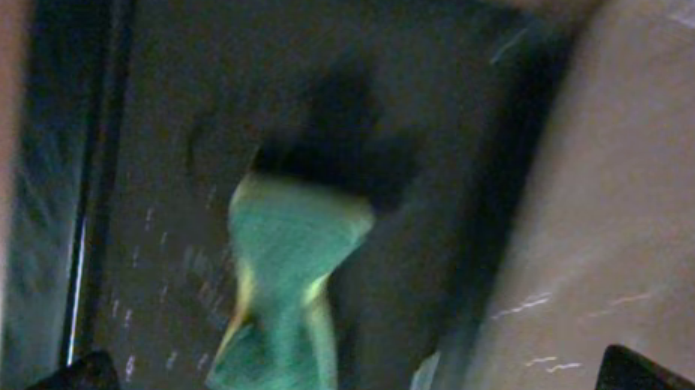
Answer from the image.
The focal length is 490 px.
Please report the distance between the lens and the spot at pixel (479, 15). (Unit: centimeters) 19.5 cm
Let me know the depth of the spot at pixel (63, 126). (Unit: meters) 0.204 m
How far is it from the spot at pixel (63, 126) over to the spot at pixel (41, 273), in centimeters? 6.8 cm
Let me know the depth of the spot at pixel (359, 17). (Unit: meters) 0.195 m
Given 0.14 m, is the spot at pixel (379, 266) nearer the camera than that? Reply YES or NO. NO
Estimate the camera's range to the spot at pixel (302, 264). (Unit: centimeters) 18.8 cm
